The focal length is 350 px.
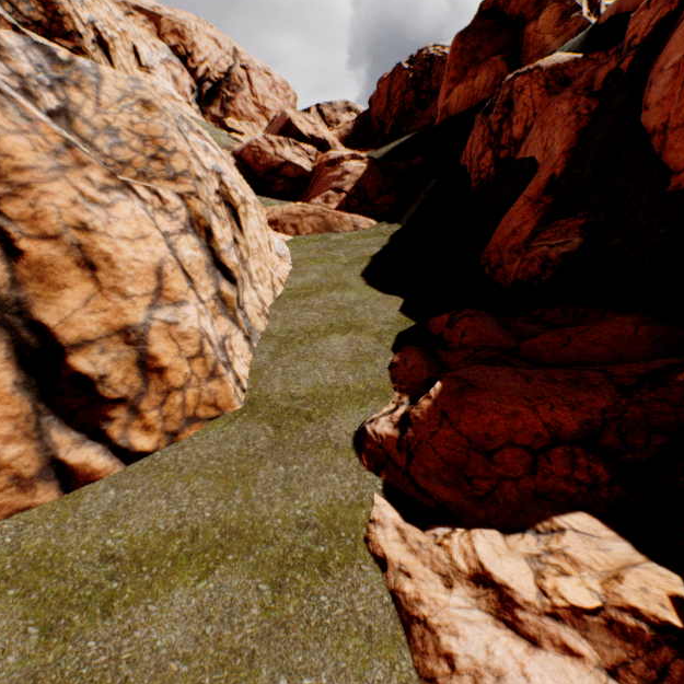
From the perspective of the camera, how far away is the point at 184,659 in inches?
172

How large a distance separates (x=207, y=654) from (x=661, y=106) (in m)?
14.5

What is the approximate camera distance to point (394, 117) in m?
44.3

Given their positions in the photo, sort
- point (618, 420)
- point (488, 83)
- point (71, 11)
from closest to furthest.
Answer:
point (618, 420)
point (488, 83)
point (71, 11)

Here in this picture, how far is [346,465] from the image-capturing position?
666 centimetres

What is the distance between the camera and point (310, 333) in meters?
10.7

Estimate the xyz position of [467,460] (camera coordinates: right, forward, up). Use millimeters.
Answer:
(2267, 6263, -2126)

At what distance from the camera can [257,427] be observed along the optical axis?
297 inches

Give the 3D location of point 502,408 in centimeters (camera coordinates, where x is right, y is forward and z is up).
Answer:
(288, 623, -120)

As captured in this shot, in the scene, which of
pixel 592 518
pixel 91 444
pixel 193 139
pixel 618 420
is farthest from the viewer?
pixel 193 139

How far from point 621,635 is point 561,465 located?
2404mm

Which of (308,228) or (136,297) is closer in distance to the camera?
(136,297)

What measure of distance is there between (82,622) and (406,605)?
14.3 ft

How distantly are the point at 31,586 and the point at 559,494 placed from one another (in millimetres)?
8244

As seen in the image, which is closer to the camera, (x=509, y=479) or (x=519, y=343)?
(x=509, y=479)

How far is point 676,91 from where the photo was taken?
27.3 ft

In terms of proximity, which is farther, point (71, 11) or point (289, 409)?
point (71, 11)

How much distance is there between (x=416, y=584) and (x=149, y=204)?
8875 mm

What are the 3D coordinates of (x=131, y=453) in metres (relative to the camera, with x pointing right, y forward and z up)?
(-4.07, 6.83, -2.17)

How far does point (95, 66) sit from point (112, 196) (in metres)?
4.53

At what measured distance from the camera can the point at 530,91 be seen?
13494mm

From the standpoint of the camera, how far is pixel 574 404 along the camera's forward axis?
611 cm

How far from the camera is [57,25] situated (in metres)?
36.5
